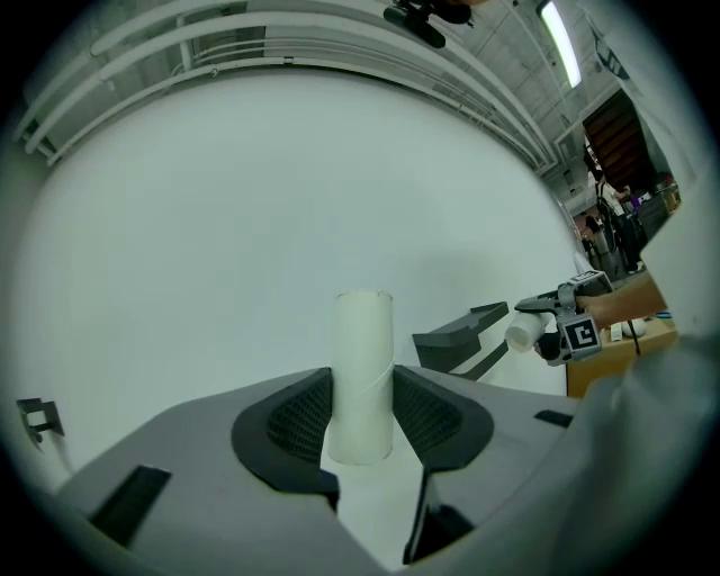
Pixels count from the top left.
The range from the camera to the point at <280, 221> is 27.1 centimeters.
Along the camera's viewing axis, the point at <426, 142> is 52.4 centimeters out.
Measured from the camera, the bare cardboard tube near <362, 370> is 10.3 centimeters away.
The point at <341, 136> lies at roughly 38.5 centimeters from the camera.
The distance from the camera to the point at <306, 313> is 24.8 centimeters.
